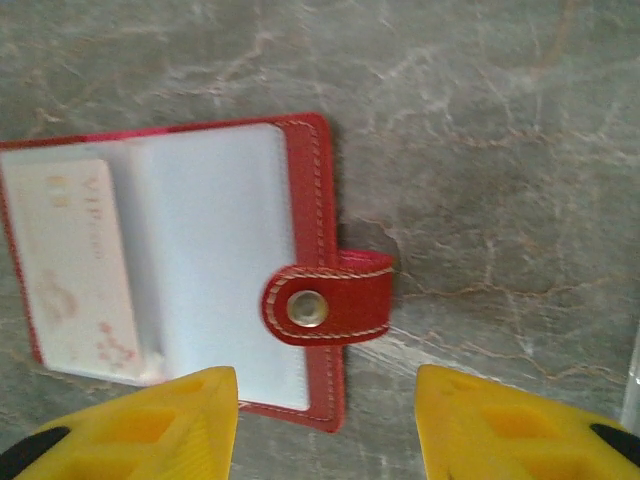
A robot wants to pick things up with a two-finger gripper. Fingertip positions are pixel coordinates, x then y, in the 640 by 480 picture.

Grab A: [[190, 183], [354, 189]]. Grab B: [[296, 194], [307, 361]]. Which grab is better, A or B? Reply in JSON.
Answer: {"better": "B", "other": "misses"}

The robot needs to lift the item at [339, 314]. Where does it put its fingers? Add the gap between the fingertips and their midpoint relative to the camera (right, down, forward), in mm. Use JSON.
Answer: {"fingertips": [[343, 355], [346, 214]], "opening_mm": 44, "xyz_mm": [6, 15, 116]}

